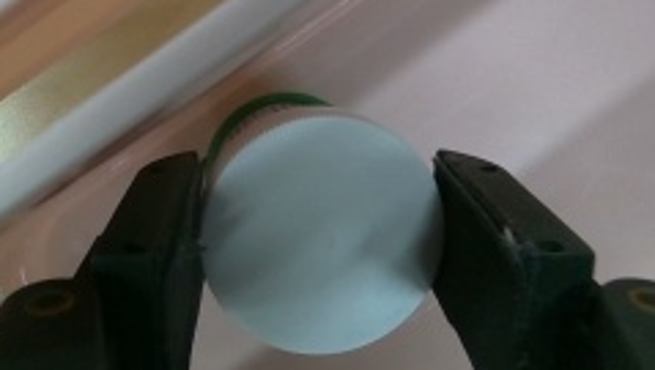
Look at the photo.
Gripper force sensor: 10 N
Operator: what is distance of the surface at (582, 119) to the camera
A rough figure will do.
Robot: Approximately 18 cm.
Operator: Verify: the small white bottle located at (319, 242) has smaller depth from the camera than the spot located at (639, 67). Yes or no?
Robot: Yes
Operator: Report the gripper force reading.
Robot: The gripper force sensor reads 10 N.
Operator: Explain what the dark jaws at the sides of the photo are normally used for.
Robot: They are normally used to grasp and hold objects.
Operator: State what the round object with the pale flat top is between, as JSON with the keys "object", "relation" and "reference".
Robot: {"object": "round object with a pale flat top", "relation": "between", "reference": "gripper fingers"}
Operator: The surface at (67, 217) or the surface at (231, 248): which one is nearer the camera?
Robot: The surface at (231, 248) is closer.
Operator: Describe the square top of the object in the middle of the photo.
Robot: The top is round, not square.
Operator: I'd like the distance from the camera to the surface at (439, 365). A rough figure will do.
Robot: It's about 19 cm away.
